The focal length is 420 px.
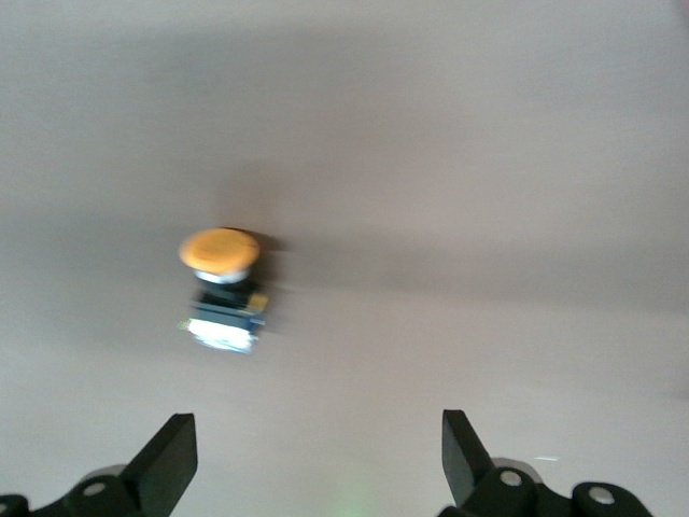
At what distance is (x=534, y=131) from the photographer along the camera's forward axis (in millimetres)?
199

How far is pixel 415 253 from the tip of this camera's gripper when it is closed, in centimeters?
11.7

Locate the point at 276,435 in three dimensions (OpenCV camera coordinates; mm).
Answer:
(-63, 151, 365)

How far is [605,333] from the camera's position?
0.254 m

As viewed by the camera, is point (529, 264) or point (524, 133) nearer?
point (524, 133)

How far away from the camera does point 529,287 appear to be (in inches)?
9.66

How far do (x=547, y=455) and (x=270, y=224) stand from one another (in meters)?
0.275

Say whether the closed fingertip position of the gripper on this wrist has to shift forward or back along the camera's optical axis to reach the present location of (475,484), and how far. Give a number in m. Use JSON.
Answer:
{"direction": "back", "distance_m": 0.052}

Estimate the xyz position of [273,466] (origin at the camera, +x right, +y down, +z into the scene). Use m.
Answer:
(-0.070, 0.192, 0.392)

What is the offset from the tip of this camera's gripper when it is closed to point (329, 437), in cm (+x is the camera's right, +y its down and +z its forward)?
(-0.5, 8.6, 18.9)

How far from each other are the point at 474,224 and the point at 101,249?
243mm

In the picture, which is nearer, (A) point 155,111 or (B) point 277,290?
(A) point 155,111

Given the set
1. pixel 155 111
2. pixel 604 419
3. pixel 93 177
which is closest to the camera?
pixel 155 111

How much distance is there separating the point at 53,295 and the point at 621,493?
1.186 feet

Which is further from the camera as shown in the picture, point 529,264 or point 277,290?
point 277,290

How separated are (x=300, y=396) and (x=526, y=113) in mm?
254

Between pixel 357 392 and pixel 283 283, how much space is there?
0.108 m

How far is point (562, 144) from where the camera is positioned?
20.0 cm

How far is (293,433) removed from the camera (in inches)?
14.12

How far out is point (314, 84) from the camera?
0.203 metres

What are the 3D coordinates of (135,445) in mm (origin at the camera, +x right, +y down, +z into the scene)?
(-210, 180, 409)

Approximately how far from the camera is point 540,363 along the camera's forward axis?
27.5 cm

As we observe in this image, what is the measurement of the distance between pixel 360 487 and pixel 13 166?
37.1 cm

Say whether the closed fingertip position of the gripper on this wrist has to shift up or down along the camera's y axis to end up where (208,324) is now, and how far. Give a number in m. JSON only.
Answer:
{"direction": "up", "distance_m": 0.024}

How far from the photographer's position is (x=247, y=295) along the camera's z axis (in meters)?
0.262

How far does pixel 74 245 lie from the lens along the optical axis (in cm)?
28.3

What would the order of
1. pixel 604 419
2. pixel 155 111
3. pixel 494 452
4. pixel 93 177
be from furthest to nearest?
pixel 494 452 → pixel 604 419 → pixel 93 177 → pixel 155 111
